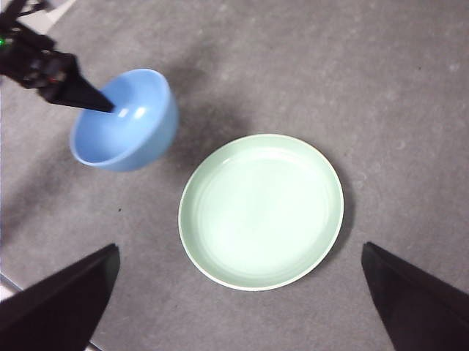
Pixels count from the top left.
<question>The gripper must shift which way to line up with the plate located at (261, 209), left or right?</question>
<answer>right</answer>
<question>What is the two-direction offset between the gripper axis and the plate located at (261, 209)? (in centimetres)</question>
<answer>3 to the right, 12 down</answer>
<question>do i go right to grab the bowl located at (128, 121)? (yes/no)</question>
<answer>No.</answer>
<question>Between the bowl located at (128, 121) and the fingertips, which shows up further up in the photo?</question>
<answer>The bowl located at (128, 121).</answer>
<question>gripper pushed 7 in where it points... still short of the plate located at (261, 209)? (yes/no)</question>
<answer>Yes.</answer>
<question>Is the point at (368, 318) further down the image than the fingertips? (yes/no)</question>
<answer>Yes.</answer>
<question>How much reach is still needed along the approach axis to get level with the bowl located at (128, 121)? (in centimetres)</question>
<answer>33</answer>
